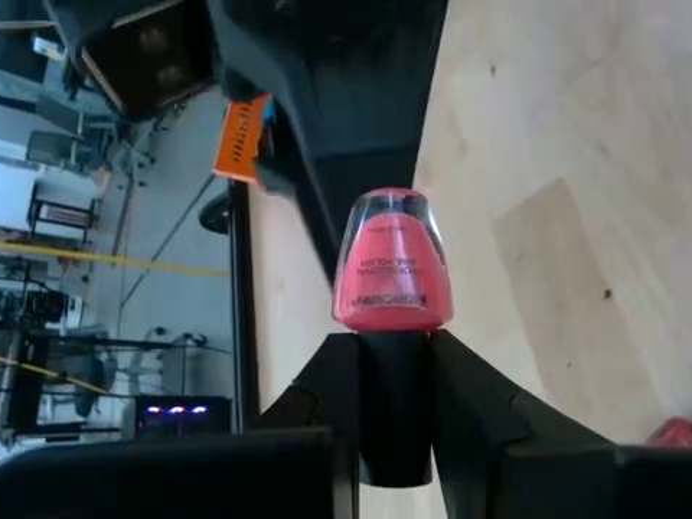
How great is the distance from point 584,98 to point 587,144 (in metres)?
0.025

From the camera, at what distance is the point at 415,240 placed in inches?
3.74

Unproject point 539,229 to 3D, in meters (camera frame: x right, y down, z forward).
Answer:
(0.101, -0.015, 0.243)

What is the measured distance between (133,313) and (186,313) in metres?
1.500

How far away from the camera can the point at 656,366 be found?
0.188 meters

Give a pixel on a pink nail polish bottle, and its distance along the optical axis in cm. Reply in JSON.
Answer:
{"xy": [394, 267], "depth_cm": 9.3}

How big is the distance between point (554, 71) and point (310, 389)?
248mm

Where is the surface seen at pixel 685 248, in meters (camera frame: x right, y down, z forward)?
(0.138, -0.004, 0.187)

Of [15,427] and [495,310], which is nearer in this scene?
[495,310]

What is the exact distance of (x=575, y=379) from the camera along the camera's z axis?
21.4cm

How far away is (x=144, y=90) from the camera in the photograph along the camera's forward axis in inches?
6.63

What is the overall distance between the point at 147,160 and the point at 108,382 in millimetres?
2774

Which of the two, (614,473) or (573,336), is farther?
(573,336)

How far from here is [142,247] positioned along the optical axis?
4623 mm

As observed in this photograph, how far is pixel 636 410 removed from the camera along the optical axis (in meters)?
0.191

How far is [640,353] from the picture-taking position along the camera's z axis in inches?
7.61

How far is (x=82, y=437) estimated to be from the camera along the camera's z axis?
103.94 inches

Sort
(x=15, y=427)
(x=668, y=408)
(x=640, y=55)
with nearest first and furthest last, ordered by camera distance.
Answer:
(x=668, y=408) < (x=640, y=55) < (x=15, y=427)
